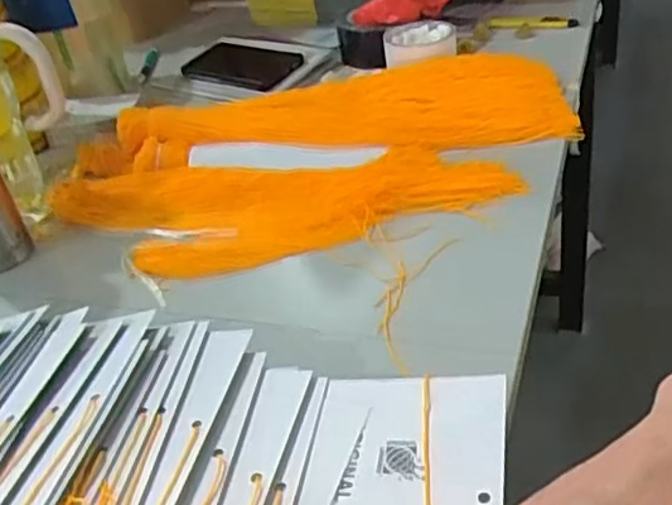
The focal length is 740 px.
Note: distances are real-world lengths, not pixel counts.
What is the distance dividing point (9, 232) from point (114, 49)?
1.283 ft

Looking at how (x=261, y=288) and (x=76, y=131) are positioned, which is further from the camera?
(x=76, y=131)

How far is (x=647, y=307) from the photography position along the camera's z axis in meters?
1.665

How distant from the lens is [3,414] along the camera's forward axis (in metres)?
0.425

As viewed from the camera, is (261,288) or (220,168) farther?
(220,168)

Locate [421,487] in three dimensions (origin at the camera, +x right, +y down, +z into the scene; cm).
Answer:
(4.3, 11.8, 36.8)

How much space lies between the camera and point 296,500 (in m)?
0.375

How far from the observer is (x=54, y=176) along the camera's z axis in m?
0.819

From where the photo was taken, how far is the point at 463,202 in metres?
0.632

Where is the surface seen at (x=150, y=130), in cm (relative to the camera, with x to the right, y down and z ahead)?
(-18.9, -12.4, 76.3)

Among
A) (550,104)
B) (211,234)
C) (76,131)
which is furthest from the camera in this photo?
(76,131)

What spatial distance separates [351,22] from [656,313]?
3.726ft

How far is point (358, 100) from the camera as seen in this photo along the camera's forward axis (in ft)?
2.489

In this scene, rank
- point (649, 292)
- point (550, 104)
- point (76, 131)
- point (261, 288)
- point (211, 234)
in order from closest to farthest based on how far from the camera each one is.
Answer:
point (261, 288) < point (211, 234) < point (550, 104) < point (76, 131) < point (649, 292)

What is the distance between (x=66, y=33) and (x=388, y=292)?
0.588 m

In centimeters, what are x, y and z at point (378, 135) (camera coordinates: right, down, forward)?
(4.2, -11.5, 72.4)

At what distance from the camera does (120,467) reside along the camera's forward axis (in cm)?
39.3

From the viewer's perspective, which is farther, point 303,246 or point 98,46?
point 98,46

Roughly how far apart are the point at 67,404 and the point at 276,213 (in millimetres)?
277

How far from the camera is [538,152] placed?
68.3 centimetres

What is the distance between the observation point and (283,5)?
106.6 centimetres

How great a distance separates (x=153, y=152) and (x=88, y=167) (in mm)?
97

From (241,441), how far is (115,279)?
270 millimetres
